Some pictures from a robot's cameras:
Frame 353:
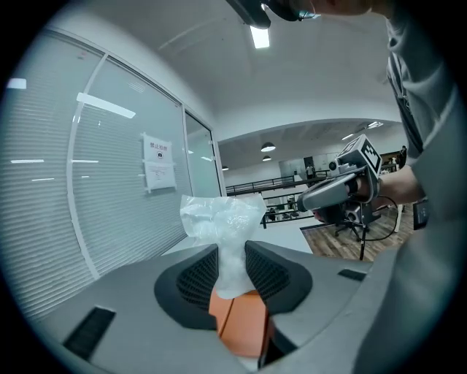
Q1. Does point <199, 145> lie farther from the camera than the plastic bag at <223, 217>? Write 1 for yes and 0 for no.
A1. 1

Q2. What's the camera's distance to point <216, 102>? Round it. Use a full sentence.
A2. From the viewpoint of this photo, point <216, 102> is 7 feet away.

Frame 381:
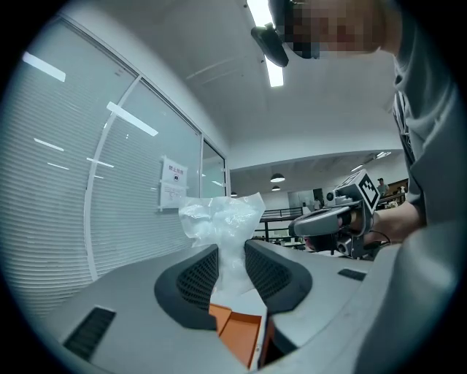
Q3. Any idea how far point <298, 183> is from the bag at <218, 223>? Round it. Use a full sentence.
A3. Point <298, 183> and the bag at <218, 223> sit about 21 feet from each other.

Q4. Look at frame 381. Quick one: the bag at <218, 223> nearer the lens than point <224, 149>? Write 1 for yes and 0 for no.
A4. 1

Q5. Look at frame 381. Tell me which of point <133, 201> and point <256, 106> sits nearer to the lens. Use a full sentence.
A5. Of point <133, 201> and point <256, 106>, nearest the camera position is point <133, 201>.

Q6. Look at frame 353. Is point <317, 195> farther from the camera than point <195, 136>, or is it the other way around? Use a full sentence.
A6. Of point <317, 195> and point <195, 136>, the one farther from the camera is point <195, 136>.

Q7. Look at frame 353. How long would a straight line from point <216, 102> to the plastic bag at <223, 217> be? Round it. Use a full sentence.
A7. The 3D distance between point <216, 102> and the plastic bag at <223, 217> comes to 10 feet.

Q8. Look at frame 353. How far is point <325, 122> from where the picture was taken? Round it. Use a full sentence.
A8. Seen from the camera, point <325, 122> lies at a depth of 6 feet.

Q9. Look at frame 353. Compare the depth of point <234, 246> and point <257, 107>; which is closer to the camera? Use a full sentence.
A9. Weighing point <234, 246> against point <257, 107> for camera distance, the nearer is point <234, 246>.

